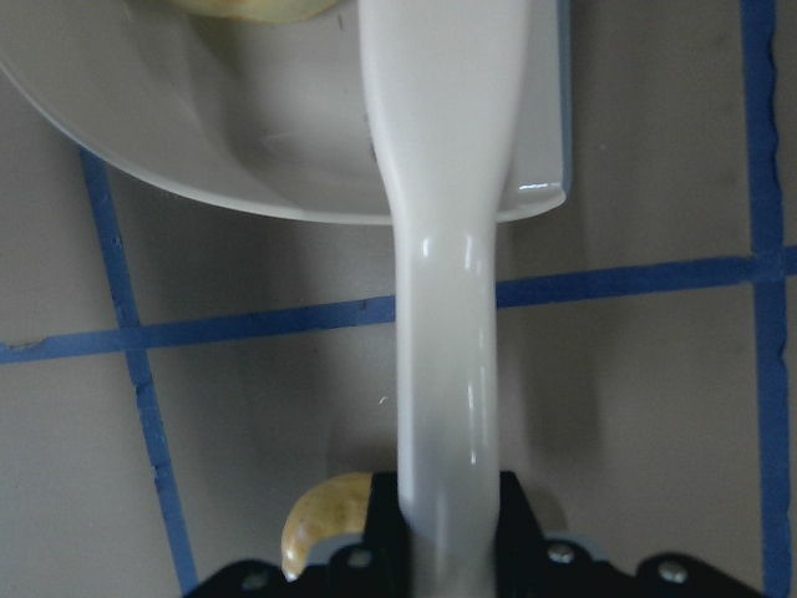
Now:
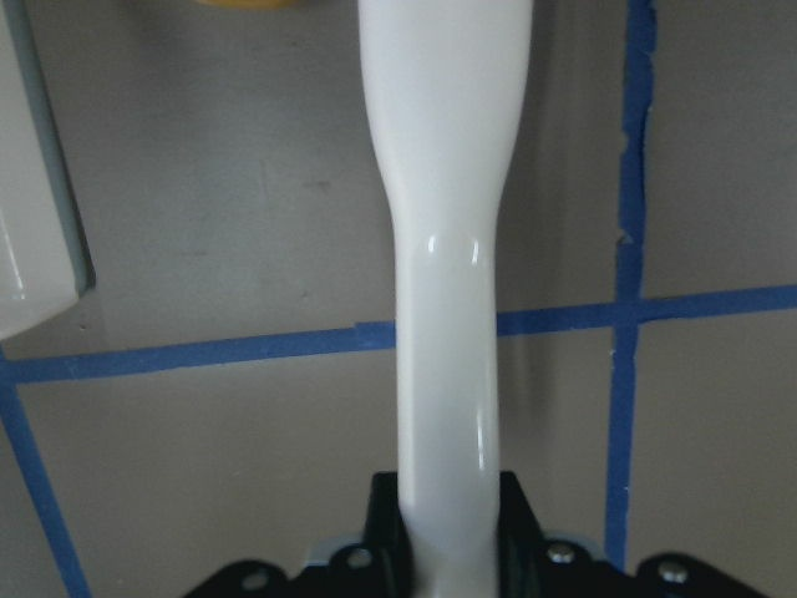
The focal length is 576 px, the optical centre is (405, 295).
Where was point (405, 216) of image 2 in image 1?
moved
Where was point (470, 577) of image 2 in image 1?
moved
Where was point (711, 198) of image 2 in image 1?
out of view
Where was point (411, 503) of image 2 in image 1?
moved
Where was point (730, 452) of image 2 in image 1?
out of view
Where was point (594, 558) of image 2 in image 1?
on the gripper
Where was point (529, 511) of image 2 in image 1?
on the gripper
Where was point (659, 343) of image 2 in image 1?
out of view
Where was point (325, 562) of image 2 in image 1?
on the gripper
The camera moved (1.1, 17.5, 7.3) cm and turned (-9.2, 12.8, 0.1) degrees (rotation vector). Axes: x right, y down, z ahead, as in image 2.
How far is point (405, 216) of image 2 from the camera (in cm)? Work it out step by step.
Same point in image 1: it moved, so can't triangulate
Estimated depth ≈ 12.8 cm
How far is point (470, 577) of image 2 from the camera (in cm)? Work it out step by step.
Same point in image 1: it moved, so can't triangulate
Estimated depth ≈ 12.7 cm
